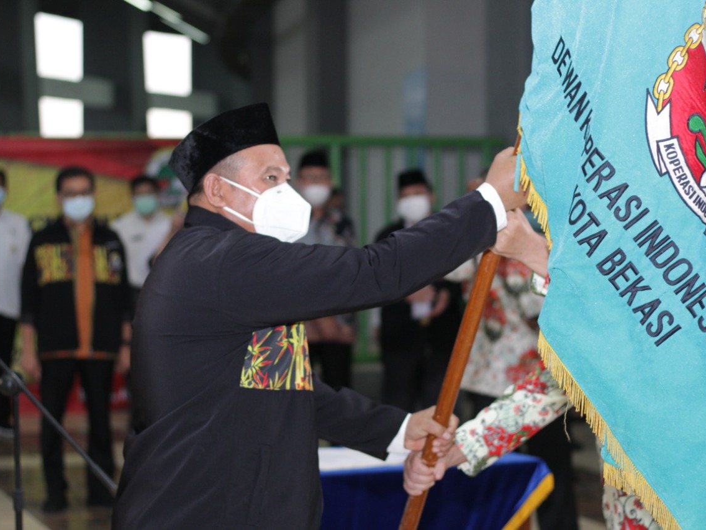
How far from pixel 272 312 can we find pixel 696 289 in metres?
0.78

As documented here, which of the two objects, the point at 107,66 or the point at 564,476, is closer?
the point at 564,476

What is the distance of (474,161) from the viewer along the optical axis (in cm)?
849

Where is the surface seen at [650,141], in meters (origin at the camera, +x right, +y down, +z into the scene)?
(0.54, -0.22, 1.74)

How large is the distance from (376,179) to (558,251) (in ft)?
26.5

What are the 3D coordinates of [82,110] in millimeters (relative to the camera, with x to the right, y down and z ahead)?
(-4955, -2825, 17650)

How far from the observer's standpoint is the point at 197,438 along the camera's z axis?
6.15 feet

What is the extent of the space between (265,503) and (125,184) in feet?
19.3

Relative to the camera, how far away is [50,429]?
4.69 meters

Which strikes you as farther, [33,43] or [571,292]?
[33,43]

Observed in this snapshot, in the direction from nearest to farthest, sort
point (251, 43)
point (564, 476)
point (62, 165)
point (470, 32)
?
point (564, 476)
point (62, 165)
point (470, 32)
point (251, 43)

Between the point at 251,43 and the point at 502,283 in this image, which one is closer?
the point at 502,283

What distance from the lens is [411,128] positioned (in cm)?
946

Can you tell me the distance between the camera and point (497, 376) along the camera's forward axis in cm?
408

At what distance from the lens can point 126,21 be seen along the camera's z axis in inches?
716

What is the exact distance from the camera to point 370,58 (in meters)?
10.6

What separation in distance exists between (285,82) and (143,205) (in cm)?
698

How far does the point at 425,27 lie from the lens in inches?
354

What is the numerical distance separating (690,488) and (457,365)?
596 mm

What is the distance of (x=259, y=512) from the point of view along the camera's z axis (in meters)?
1.88

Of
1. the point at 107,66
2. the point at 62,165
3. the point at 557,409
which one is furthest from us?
the point at 107,66

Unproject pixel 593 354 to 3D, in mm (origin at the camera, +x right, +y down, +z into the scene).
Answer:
(446, 166, 1777)

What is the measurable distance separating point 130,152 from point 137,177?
426mm
